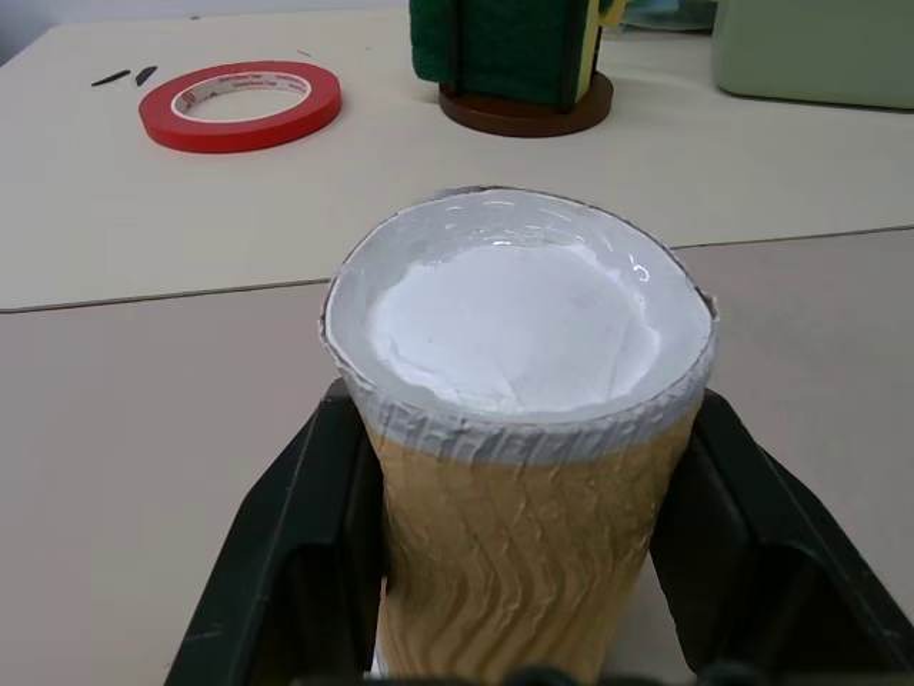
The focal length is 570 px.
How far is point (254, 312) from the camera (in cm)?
20.1
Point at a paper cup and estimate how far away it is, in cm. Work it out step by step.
Pixel: (519, 339)
Edge pixels: (366, 425), (683, 449)
Span in the image = sqrt((683 - 366)**2 + (449 - 425)**2) = 318 px
Real span ~ 3.8 cm
Distance from the camera = focal length * real span / span in the image = 570 * 3.8 / 318 = 6.8 cm
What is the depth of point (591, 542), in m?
0.065
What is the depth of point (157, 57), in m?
0.414
